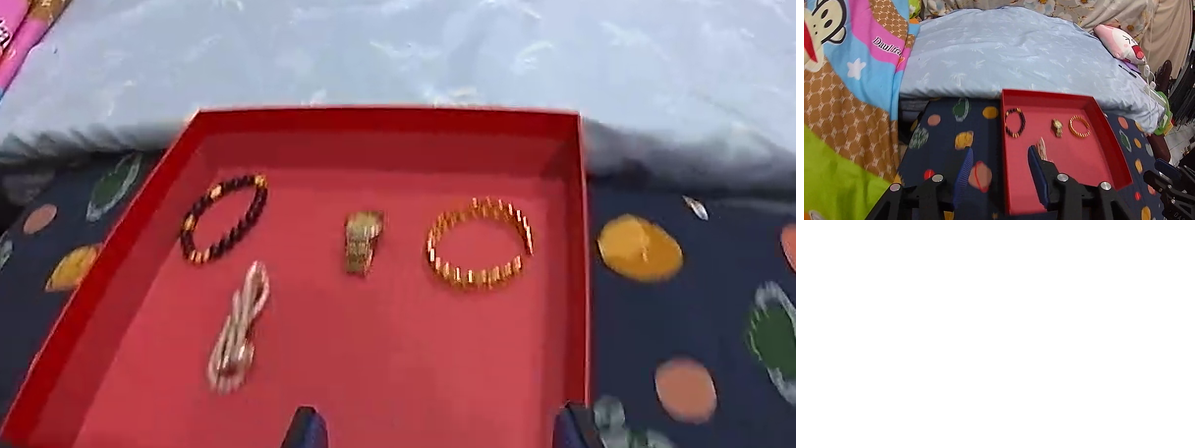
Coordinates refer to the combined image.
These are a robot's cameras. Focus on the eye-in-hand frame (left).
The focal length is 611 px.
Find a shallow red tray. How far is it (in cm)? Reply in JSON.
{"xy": [123, 252], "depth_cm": 30.1}
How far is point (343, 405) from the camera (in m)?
0.273
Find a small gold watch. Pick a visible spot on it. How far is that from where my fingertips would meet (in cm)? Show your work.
Where the fingertips would meet: pixel (444, 441), depth ≈ 12.9 cm
Small gold watch: pixel (361, 240), depth ≈ 32.5 cm
Forward = object depth - fingertip depth = 32.5 - 12.9 = 19.6 cm
Right of the fingertips ≈ -4.3 cm
Down from the fingertips ≈ -5.5 cm
Straight-line distance = √(forward² + right² + down²) = √(19.6² + (-4.3)² + (-5.5)²) = 20.8 cm
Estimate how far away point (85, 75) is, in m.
0.444
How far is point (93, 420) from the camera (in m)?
0.269
